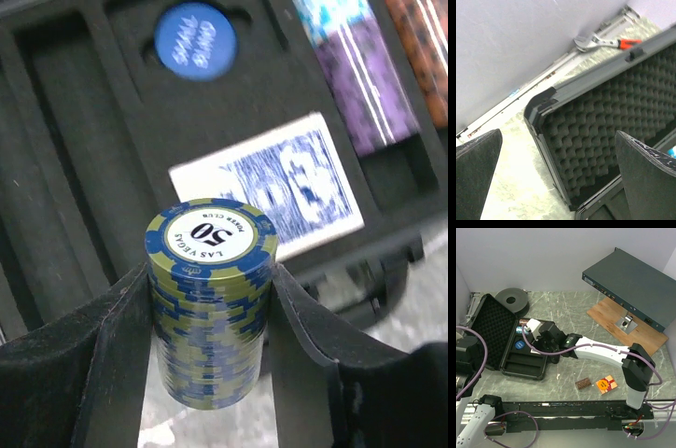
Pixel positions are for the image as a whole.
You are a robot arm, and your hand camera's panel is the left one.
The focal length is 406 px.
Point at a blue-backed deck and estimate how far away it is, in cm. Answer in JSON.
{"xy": [269, 190], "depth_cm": 22.3}
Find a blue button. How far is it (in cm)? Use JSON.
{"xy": [194, 38], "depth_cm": 24.6}
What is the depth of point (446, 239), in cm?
29.2
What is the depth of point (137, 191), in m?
0.246
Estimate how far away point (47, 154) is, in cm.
22.2
